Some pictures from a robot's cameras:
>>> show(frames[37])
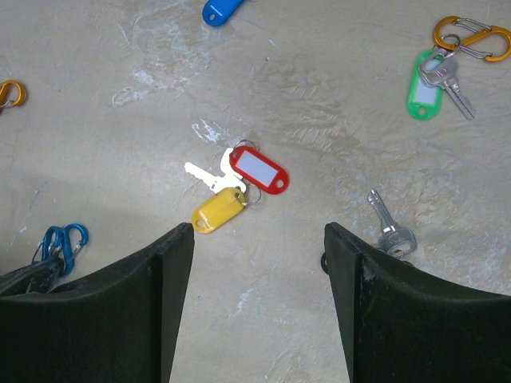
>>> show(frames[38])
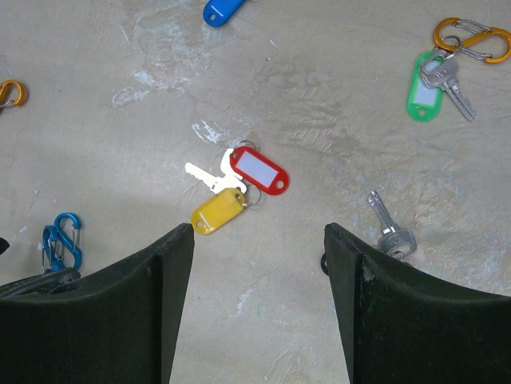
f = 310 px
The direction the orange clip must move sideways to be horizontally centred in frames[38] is left.
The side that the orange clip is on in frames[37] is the left.
